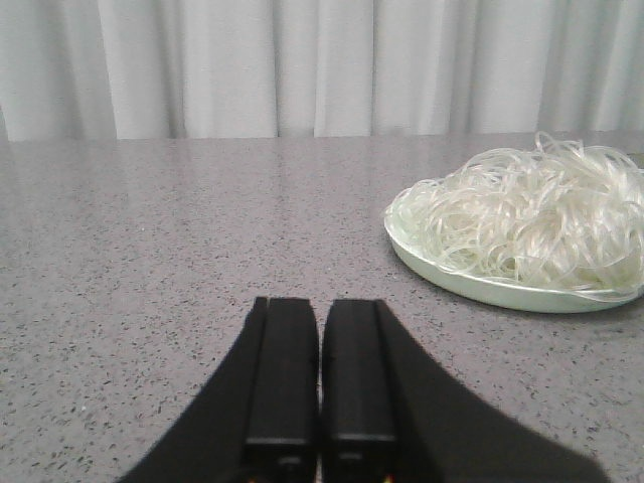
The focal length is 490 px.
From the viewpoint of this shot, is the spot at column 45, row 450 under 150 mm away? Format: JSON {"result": false}
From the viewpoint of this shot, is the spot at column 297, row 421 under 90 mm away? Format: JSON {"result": true}
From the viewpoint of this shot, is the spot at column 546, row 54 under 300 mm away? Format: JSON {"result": false}
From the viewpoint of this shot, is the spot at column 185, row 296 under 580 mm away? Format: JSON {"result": true}
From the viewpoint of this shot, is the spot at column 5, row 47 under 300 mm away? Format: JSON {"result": false}
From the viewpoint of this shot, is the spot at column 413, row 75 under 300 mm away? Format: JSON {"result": false}
